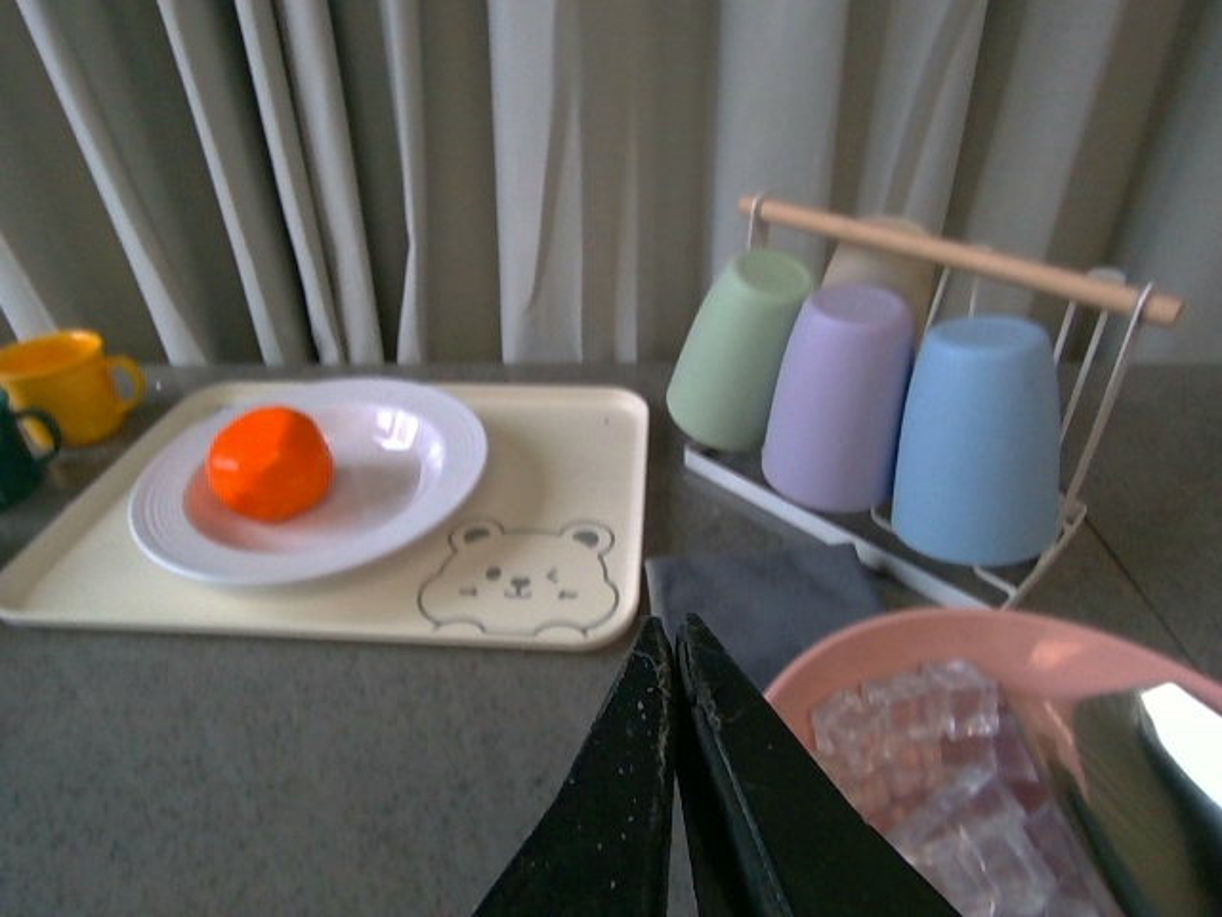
(1) the move from the orange at (x=270, y=467) to the rack at (x=1096, y=297) in camera left/right, up/down, forward/back? A rough figure will do.
Solution: 17 inches right; 3 inches up; 4 inches back
(2) Which direction must the plate at (x=409, y=447) be moved, horizontally, to be centred in the photograph?
Solution: right
(3) Where is the grey cloth at (x=770, y=602) relative to the orange at (x=270, y=467) in the image, left or right?
Solution: right
(4) Quick check: is the orange at (x=270, y=467) narrow enough for fingers that open to 1 inch?
Solution: no
